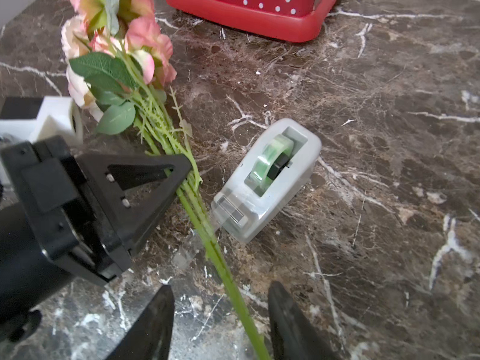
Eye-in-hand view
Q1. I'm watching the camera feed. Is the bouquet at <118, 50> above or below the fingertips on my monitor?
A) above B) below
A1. A)

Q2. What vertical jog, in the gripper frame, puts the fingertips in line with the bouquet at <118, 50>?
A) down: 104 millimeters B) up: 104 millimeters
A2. B)

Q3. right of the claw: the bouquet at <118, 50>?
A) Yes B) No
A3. B)

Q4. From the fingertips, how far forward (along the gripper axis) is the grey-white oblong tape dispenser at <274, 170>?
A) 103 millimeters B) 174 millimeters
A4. A)

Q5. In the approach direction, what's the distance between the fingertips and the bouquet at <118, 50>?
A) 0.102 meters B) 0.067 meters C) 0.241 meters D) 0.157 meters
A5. D)

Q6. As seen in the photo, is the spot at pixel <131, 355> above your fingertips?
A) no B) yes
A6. A)

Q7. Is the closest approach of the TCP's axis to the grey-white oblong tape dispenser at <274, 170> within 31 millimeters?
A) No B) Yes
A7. A)

